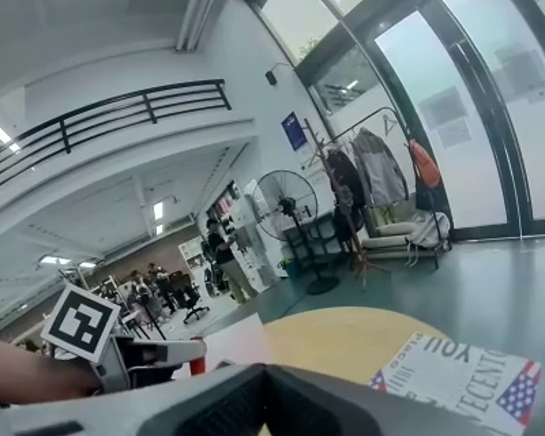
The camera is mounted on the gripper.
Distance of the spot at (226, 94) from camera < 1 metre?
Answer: no
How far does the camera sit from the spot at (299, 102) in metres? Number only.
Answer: 2.55
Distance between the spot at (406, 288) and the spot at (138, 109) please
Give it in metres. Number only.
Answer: 3.94
